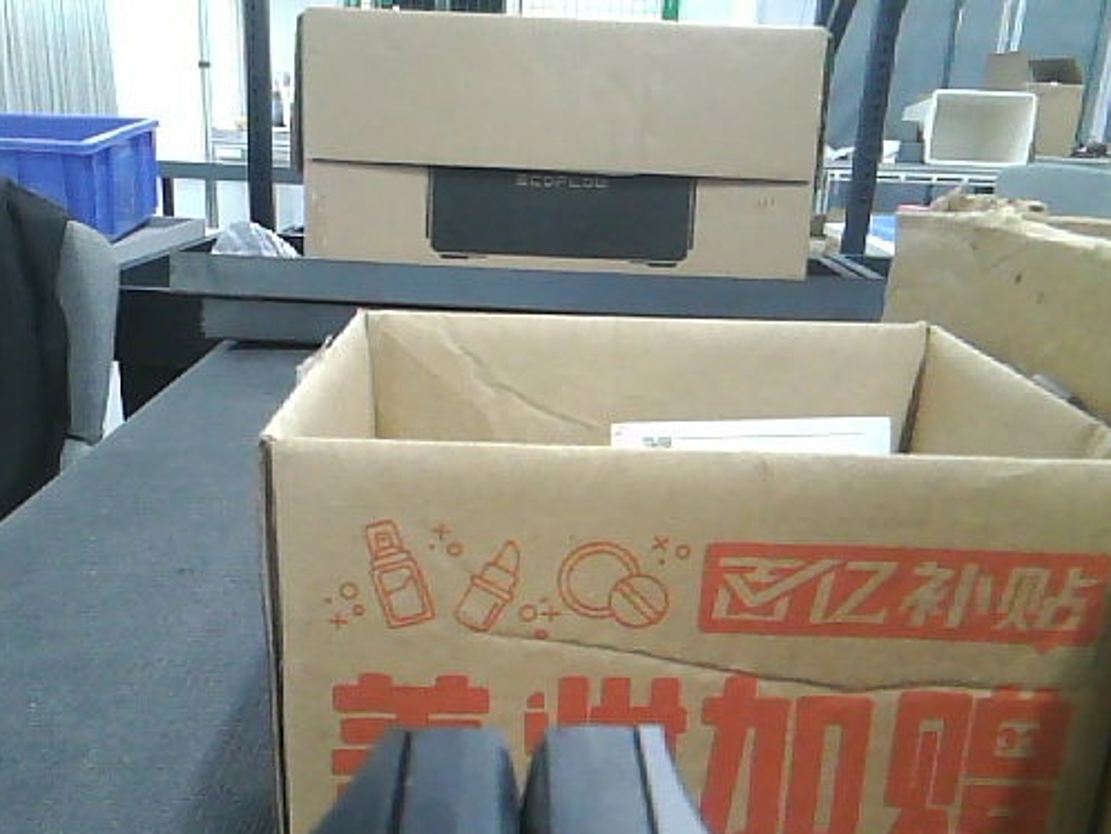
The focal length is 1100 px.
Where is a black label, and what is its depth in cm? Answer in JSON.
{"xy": [563, 219], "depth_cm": 107.0}
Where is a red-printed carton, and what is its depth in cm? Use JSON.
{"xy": [708, 670], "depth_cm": 27.6}
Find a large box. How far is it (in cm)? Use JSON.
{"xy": [1085, 569], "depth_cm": 26.7}
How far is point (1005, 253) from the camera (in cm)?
39.4
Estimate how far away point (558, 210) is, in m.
1.065
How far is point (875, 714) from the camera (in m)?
0.278
